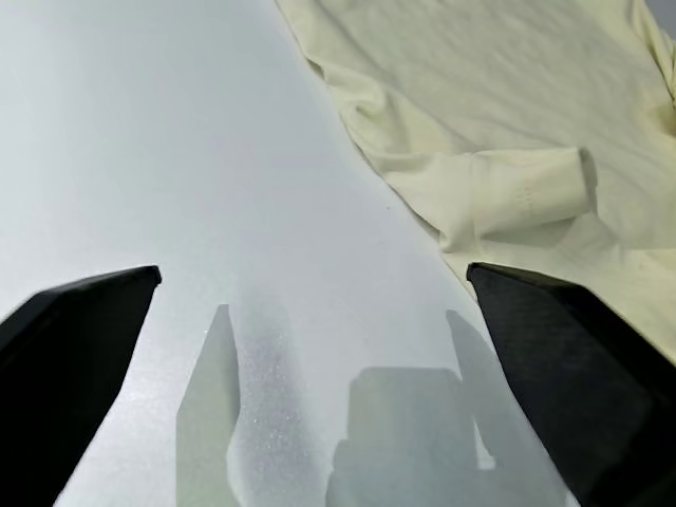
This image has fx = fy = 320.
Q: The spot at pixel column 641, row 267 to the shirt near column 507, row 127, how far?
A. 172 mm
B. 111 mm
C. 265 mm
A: B
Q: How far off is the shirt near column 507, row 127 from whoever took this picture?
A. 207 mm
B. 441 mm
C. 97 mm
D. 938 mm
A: A
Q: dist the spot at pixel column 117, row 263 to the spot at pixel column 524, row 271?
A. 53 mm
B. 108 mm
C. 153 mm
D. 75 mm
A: C
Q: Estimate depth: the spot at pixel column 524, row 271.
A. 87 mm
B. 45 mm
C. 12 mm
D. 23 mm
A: A
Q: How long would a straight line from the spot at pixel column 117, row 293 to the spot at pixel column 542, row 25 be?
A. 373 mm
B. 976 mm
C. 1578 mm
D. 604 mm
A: A
